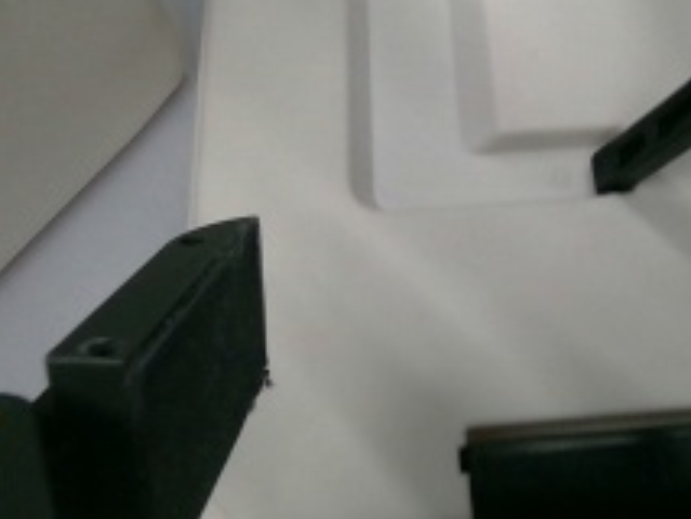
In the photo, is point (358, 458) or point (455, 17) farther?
point (455, 17)

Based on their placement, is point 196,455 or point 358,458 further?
point 358,458

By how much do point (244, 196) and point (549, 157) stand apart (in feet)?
0.22

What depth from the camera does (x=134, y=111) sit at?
0.18 m

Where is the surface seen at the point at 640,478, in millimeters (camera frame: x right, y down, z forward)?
(52, 39, 122)

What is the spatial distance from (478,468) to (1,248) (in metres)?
0.12

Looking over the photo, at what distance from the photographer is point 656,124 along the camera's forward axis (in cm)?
12.6

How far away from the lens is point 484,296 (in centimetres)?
13.6

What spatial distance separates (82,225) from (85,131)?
0.03 meters

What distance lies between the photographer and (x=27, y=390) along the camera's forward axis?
0.569 feet

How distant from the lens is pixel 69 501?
0.07 meters

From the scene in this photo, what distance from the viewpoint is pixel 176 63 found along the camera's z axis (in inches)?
7.14

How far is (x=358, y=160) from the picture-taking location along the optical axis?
0.15 meters

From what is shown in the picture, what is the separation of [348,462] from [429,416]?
0.02m

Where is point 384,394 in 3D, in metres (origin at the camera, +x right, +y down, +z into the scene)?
(0.008, 0.025, 0.132)

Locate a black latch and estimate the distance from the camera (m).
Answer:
(643,478), 0.122 m

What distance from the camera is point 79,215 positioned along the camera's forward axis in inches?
7.29

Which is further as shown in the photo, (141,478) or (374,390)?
(374,390)
